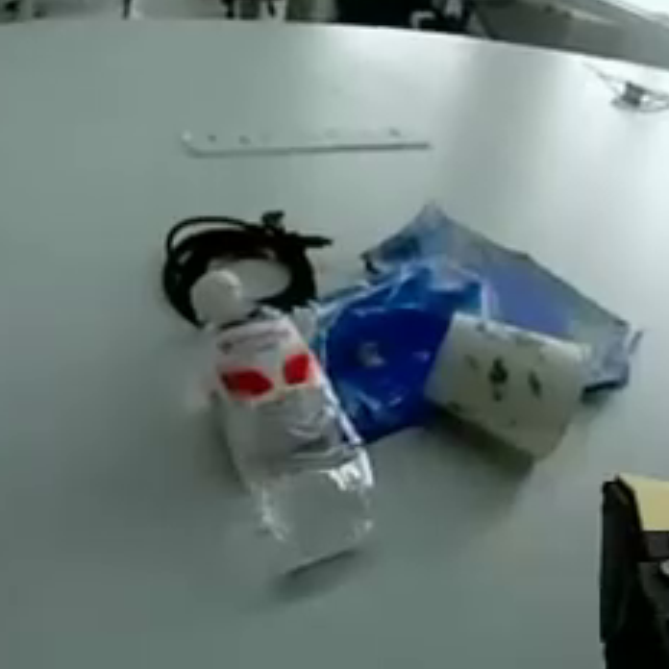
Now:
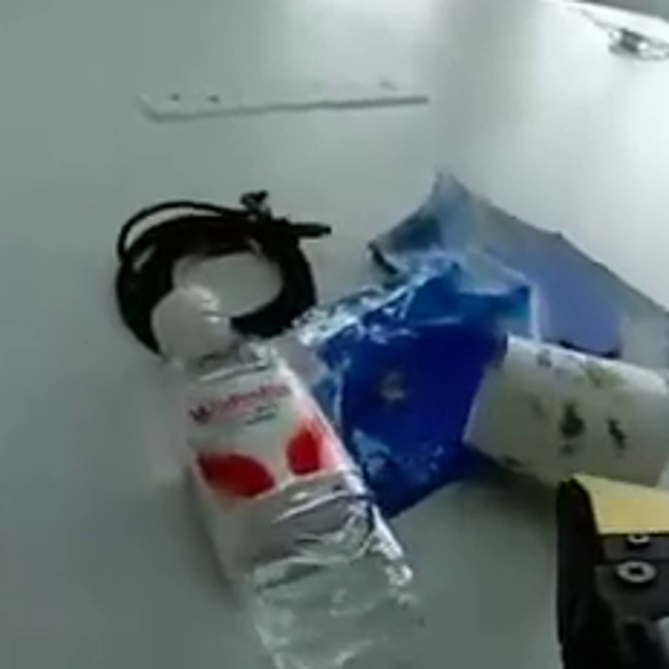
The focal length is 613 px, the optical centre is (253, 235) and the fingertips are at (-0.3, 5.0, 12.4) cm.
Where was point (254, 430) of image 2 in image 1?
[263, 355]
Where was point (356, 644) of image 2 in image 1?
[333, 526]
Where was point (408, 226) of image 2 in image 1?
[394, 242]
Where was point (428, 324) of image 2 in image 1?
[397, 307]
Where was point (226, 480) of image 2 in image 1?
[242, 389]
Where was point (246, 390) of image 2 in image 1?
[258, 331]
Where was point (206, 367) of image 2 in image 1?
[230, 327]
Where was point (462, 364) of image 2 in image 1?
[423, 339]
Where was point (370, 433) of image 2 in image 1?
[351, 383]
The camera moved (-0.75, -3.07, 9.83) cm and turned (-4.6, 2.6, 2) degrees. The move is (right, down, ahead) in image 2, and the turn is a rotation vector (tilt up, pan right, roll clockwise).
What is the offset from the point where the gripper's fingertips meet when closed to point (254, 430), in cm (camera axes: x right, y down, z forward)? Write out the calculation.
Match in image 1: (263, 355)
Lens distortion: small
With the camera's turn undone = (263, 355) rotated by (4.6, -2.6, -2) degrees = (238, 305)
Disparity in y = 305 - 430 = -125 px
Pixels from centre = 305 - 235 = 70 px
Depth = (focal length · move down - pixels from centre · move ahead) / disparity = (613 · (-3.07) - 70 · 9.83) / (-125) = (-1881.91 - 688.1) / (-125) = -2570.01 / (-125) = 20.6 cm
Right of the camera ≈ 0.0 cm
Down from the camera ≈ 6.8 cm
From the fingertips = (right, down, depth) - fingertips = (0.0, 6.8, 20.6) - (-0.3, 5.0, 12.4) = (0.3, 1.8, 8.2) cm
Between the fingers? no
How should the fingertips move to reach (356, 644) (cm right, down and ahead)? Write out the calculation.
Match in image 1: (333, 526)
Lens distortion: too large to triangulate
Depth by eye ≈ 17.7 cm
Right of the camera ≈ 3.6 cm
Down from the camera ≈ 14.2 cm
From the fingertips = (right, down, depth) - fingertips = (3.6, 14.2, 17.7) - (-0.3, 5.0, 12.4) = (3.9, 9.2, 5.3) cm
Between the fingers? no
